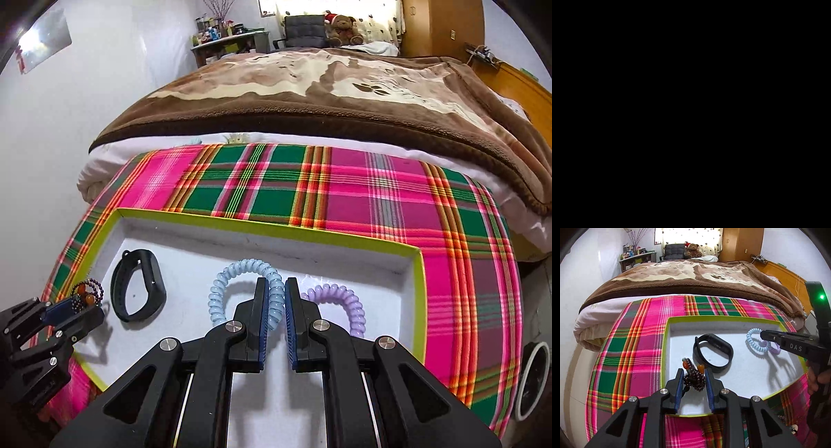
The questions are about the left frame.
farther item, the spot at pixel [196, 273] vs the spot at pixel [374, 62] - the spot at pixel [374, 62]
camera range to the spot at pixel [280, 410] - 9.4 centimetres
dist the spot at pixel [196, 273] to the spot at pixel [332, 166] - 16.7 centimetres
the spot at pixel [113, 218] to the spot at pixel [226, 316] straight line - 16.1 centimetres
the spot at pixel [241, 231] or the spot at pixel [113, 218] farther away - the spot at pixel [113, 218]
